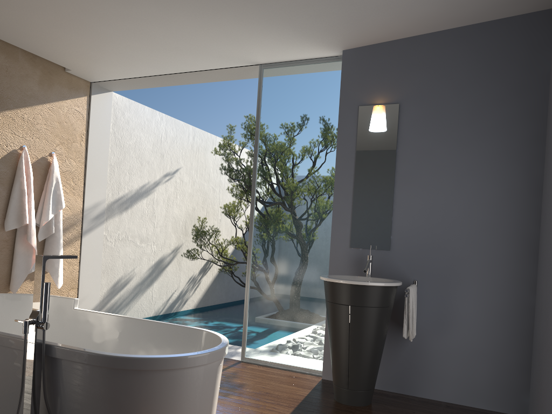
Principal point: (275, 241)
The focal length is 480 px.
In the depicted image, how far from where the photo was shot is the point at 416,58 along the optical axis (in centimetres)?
407

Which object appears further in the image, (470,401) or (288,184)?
(288,184)

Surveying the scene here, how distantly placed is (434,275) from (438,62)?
5.85ft

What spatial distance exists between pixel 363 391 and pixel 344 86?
2.64 metres

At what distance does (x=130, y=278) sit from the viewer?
6588mm

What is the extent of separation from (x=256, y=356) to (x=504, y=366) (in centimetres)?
224

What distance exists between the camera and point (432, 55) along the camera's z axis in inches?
158

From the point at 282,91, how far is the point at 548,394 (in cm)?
345

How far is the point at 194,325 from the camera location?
6.83 metres

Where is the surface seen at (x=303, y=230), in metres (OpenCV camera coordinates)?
(0.26, -0.11, 4.59)

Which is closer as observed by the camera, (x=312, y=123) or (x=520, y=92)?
(x=520, y=92)

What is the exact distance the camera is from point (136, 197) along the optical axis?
260 inches

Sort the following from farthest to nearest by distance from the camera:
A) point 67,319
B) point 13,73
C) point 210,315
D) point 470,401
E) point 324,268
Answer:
1. point 210,315
2. point 13,73
3. point 324,268
4. point 470,401
5. point 67,319

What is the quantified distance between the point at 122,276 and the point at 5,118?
2467 millimetres

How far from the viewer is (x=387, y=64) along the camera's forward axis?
4.17 metres

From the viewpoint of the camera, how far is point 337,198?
4.33m

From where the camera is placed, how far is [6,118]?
4798 millimetres

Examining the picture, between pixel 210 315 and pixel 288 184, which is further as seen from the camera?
pixel 210 315

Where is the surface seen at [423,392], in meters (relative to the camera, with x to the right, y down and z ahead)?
(1.24, 1.26, 3.98)

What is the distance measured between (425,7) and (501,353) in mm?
2733

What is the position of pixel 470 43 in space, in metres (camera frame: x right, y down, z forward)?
(1.59, -1.61, 3.89)

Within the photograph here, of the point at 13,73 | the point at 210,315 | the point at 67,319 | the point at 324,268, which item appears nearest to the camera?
the point at 67,319

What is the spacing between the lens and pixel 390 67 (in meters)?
4.16
